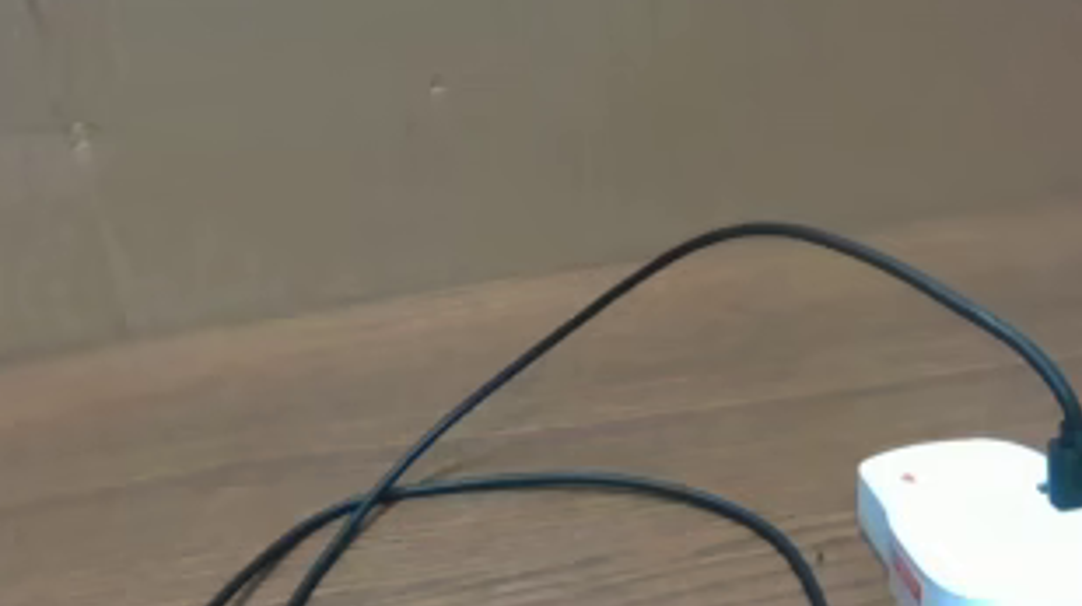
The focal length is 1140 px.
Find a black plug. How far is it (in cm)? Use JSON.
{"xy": [1080, 443], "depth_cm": 30.0}
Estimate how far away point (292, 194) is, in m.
0.617
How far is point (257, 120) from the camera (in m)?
0.600
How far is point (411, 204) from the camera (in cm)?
61.8
